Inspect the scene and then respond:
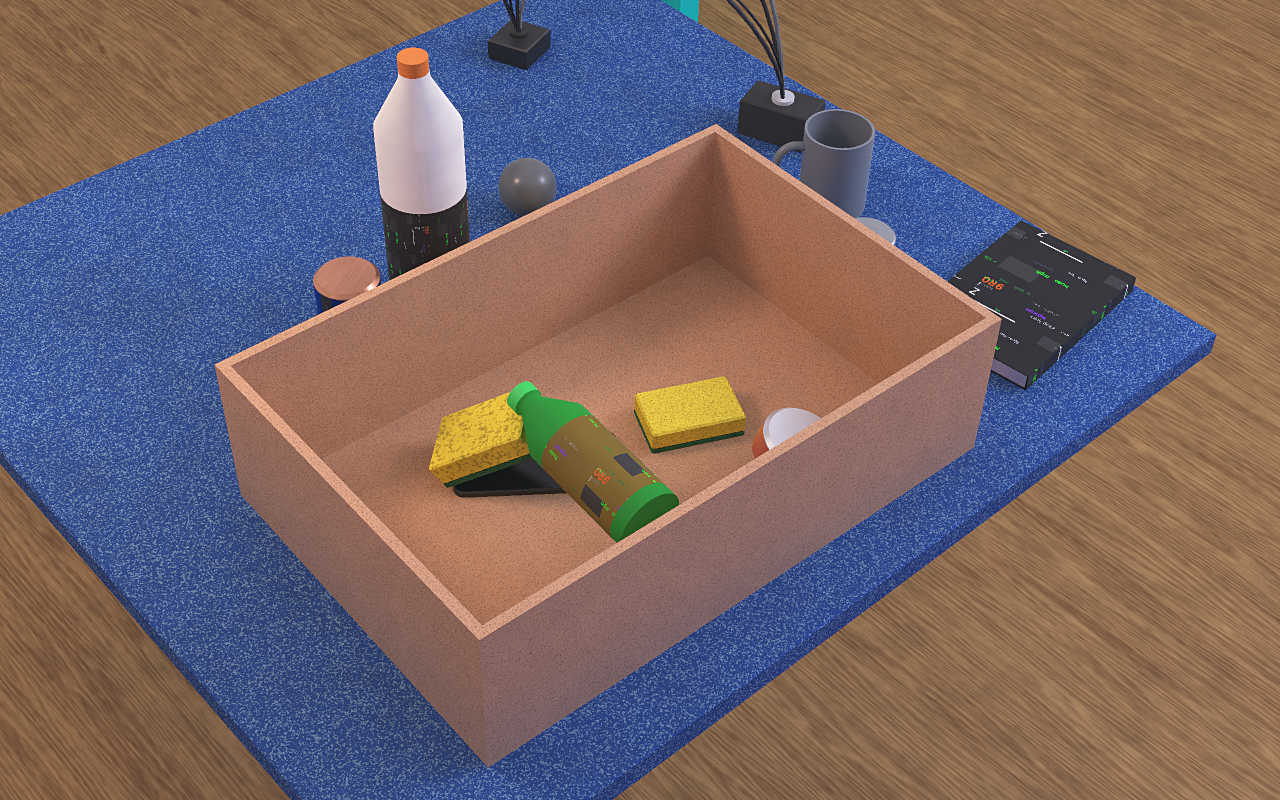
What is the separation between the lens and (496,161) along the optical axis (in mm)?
2072

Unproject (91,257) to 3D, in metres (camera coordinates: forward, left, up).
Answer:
(1.929, 0.606, 0.157)

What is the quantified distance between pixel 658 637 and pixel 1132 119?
8.637ft

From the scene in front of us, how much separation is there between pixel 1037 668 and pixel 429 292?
1.420 meters

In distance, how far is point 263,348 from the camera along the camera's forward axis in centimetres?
157.5

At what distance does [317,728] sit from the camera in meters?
1.483

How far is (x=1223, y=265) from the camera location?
11.282 ft

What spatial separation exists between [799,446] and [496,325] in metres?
0.406

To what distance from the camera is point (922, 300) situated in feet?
5.533

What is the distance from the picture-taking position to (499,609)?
5.171 feet

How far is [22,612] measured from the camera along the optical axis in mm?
2753

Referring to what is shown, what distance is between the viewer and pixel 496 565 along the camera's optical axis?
1.614m

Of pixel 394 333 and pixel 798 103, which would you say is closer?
pixel 394 333

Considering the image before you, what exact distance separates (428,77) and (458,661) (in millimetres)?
594

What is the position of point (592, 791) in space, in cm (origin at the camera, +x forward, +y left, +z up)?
(144.3, 3.9, -32.4)

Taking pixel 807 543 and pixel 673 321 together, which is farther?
pixel 673 321

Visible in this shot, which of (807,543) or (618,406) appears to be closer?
(807,543)
